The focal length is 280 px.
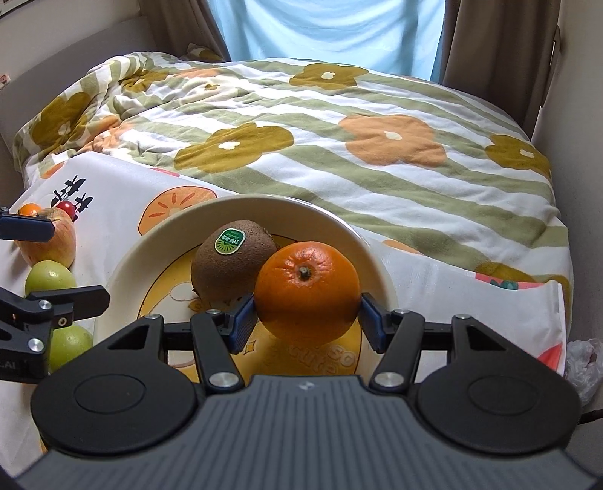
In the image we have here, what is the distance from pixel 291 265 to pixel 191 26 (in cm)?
182.3

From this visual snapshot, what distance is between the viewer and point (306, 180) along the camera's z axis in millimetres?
551

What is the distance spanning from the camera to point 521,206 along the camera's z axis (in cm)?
46.2

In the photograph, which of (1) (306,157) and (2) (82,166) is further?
(1) (306,157)

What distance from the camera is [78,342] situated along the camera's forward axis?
0.424 ft

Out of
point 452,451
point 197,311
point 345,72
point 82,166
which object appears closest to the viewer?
point 452,451

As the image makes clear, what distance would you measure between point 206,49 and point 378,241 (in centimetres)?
170.4

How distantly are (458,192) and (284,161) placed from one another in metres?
0.377

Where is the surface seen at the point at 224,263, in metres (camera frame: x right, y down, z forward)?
(-0.050, 0.020, 0.170)

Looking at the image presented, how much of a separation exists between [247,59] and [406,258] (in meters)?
1.640

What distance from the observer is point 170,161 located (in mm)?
654

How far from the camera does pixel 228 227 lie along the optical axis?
0.611ft

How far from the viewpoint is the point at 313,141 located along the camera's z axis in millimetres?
646

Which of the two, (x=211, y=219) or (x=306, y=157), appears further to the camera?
(x=306, y=157)

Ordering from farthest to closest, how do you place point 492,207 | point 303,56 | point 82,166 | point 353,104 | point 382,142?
point 303,56 → point 353,104 → point 382,142 → point 492,207 → point 82,166

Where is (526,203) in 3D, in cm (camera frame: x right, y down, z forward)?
(47.5, -6.0, 46.2)

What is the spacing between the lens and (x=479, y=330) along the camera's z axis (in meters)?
0.075

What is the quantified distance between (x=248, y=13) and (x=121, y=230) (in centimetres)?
153.8

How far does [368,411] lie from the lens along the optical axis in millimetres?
47

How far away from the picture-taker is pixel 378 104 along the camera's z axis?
781 millimetres

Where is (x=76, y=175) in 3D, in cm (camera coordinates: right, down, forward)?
(-36.1, -8.9, 32.8)

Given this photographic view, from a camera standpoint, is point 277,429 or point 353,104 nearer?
point 277,429

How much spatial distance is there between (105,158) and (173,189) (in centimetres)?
19.8
